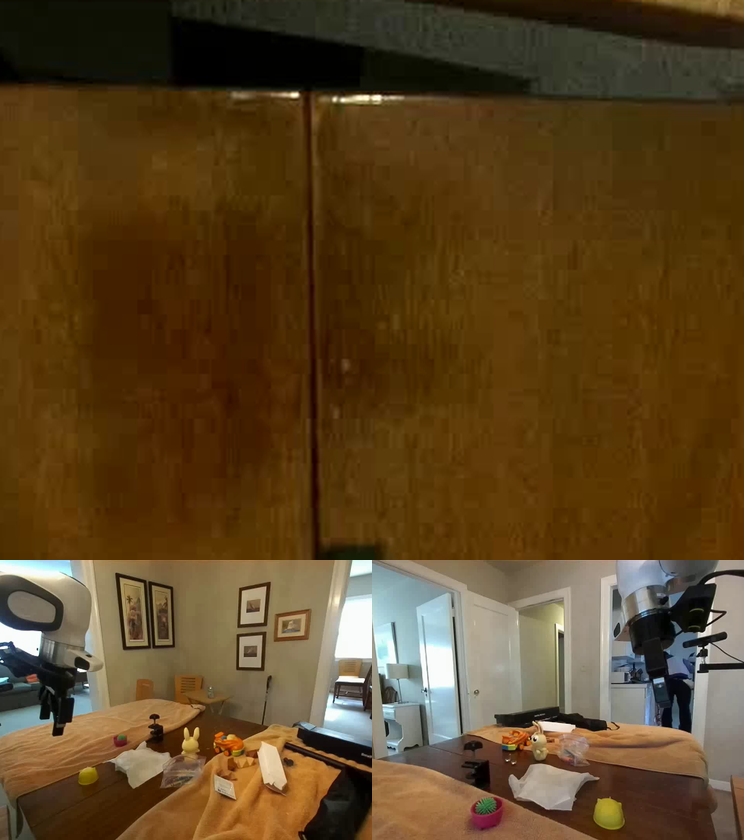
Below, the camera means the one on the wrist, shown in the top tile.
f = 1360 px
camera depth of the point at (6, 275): 14.6 inches
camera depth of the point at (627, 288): 15.0 inches
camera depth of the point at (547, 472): 15.1 inches
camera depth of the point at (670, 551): 15.2 inches
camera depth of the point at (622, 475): 15.1 inches
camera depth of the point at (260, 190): 14.8 inches
